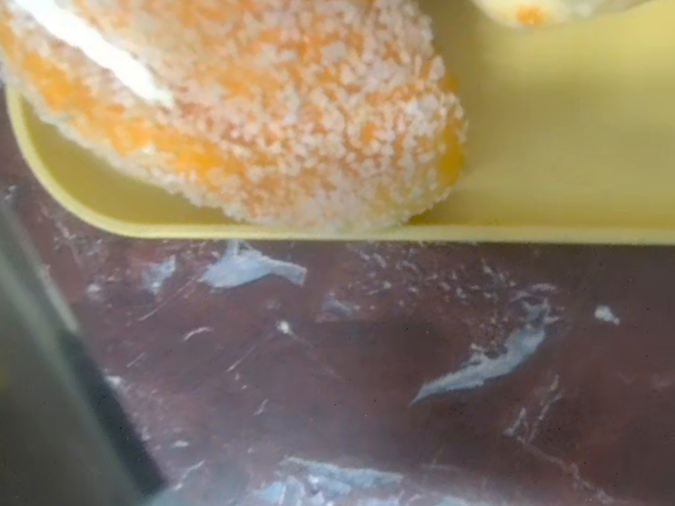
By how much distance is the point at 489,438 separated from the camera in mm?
137

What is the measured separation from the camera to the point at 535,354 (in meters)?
0.133

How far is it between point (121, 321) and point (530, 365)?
0.101 m

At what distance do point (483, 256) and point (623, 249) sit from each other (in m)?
0.032

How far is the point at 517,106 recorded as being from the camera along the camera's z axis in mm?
130

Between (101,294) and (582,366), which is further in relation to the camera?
(101,294)

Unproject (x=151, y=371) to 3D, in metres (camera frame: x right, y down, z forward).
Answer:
(-0.043, 0.027, 0.163)

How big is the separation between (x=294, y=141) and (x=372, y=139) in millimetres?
13

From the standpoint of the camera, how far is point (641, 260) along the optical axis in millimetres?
126

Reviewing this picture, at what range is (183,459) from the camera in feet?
0.524

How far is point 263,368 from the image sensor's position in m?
0.154

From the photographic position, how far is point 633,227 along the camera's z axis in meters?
0.114

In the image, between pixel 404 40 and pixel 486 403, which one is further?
pixel 486 403

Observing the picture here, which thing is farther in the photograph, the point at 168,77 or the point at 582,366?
the point at 582,366

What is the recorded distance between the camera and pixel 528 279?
0.439ft

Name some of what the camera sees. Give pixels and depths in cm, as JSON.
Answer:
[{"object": "sugar-crusted bun", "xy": [208, 94], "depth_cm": 10.5}]

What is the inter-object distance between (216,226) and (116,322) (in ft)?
0.144

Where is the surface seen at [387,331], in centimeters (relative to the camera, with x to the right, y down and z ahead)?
(1.3, 1.7, 14.4)
